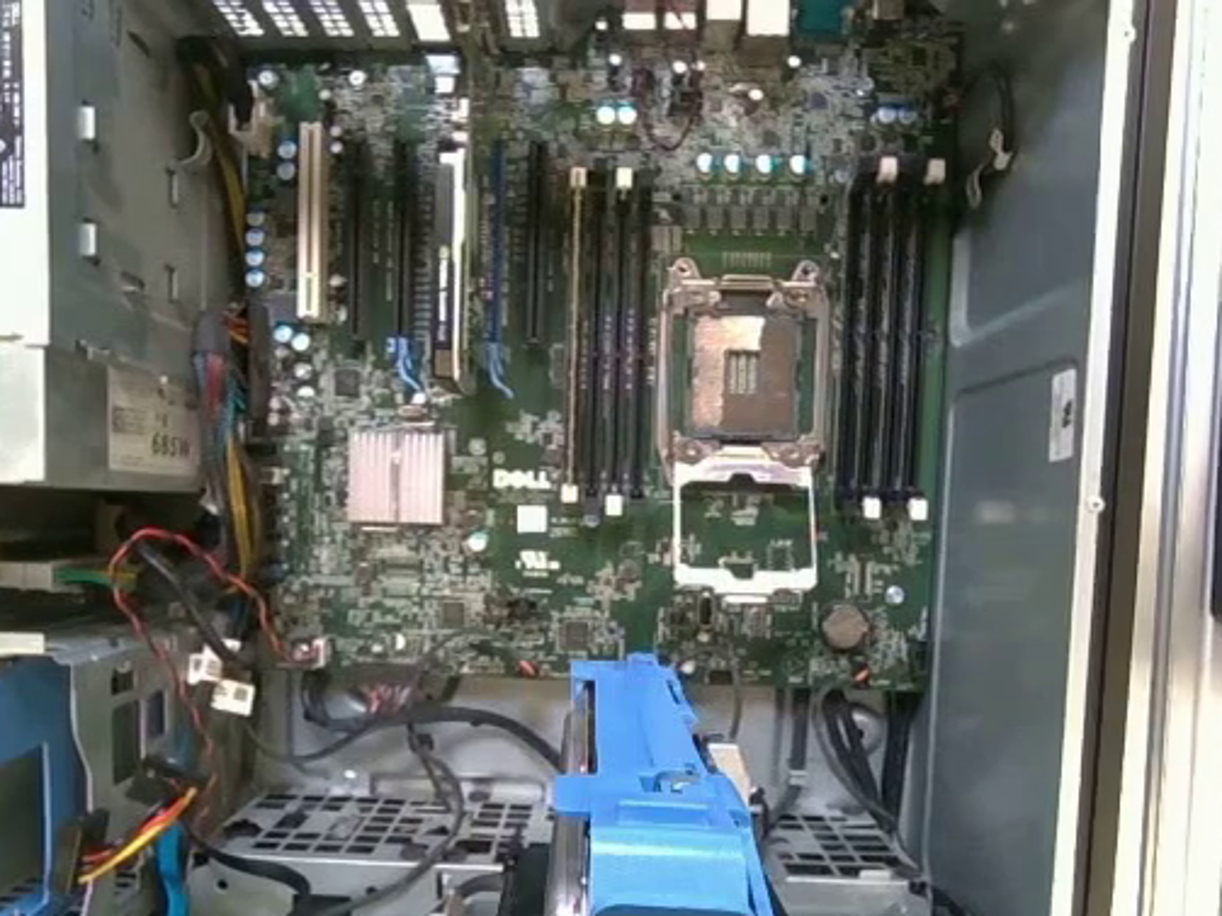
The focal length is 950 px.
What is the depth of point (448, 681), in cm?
46.0
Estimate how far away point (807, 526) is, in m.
0.44
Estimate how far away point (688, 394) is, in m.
0.44
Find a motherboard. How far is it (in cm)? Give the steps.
Pixel: (596, 309)
Edges: (256, 327), (941, 354)
Apparent span = sqrt((941 - 256)^2 + (354 - 327)^2) = 686 px
Actual span: about 31.5 cm
Depth = focal length * actual span / apparent span = 950 * 31.5 / 686 = 43.6 cm
